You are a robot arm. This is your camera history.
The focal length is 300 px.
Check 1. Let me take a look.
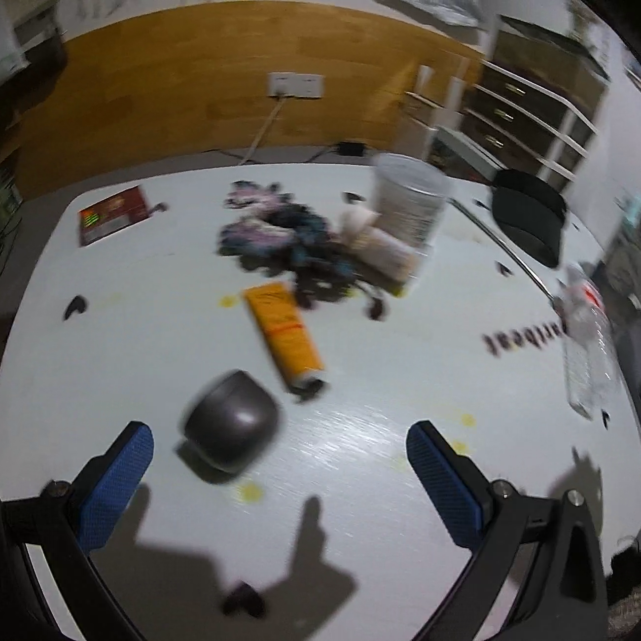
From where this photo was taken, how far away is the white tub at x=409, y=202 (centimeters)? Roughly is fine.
~25 cm
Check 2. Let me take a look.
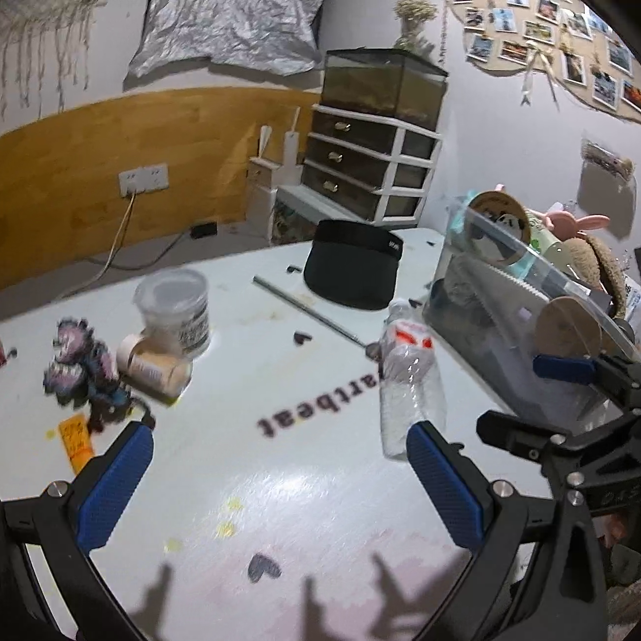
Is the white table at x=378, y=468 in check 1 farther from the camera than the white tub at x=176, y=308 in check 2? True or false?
false
